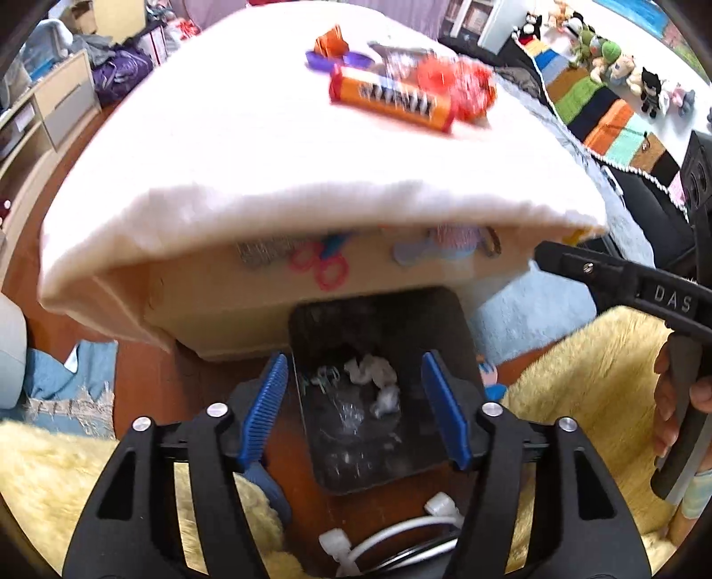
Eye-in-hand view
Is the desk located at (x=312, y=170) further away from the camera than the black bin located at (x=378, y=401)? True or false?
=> False.
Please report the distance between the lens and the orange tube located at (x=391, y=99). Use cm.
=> About 16.6 centimetres.
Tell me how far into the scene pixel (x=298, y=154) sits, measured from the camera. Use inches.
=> About 5.3 inches.
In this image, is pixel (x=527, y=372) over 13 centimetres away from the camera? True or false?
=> True.
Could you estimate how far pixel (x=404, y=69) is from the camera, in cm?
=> About 20.6 centimetres.
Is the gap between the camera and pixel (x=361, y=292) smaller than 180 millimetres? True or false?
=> False.
